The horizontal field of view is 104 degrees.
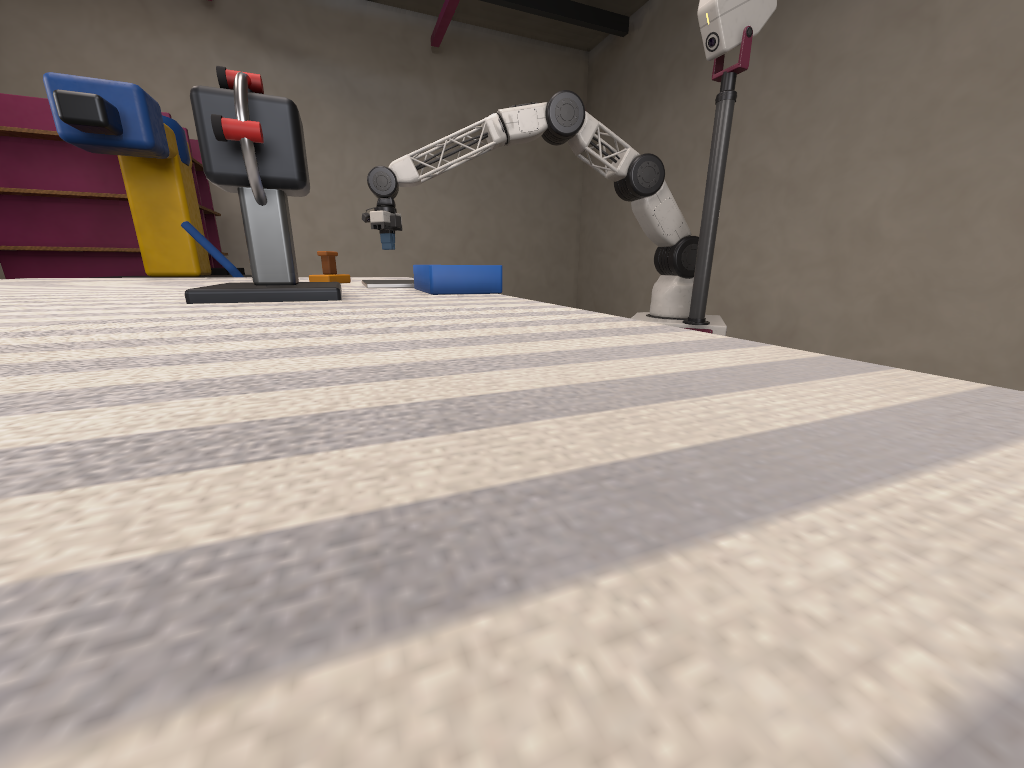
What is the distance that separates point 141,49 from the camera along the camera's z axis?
503.9cm

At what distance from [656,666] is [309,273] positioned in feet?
23.931

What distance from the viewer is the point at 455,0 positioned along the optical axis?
490.2 cm

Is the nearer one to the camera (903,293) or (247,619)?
(247,619)

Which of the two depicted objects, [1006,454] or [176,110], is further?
[176,110]

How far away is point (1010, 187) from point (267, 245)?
4.587m

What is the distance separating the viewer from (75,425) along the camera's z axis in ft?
0.496

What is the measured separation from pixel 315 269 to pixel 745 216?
6055 millimetres

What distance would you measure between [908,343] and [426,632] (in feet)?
15.652

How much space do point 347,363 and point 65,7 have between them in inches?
318.68

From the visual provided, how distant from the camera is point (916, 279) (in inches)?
131.11

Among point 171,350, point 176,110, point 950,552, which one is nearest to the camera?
point 950,552

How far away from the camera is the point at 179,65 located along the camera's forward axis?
5203mm

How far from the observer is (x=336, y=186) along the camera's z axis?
6192mm

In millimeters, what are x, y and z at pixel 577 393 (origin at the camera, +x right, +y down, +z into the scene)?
(31, 5, 193)

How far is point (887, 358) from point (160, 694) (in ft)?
15.968

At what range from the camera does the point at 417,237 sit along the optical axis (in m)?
6.817

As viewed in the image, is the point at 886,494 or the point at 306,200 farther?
the point at 306,200

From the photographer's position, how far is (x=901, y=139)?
3.331 meters

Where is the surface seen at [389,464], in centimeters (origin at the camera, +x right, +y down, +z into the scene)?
(-3.7, 2.5, 12.3)

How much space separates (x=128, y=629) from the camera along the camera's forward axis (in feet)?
0.220

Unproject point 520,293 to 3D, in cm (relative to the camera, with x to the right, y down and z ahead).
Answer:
(16.4, -174.3, 777.4)

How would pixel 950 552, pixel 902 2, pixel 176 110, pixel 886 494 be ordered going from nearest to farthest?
pixel 950 552 < pixel 886 494 < pixel 902 2 < pixel 176 110
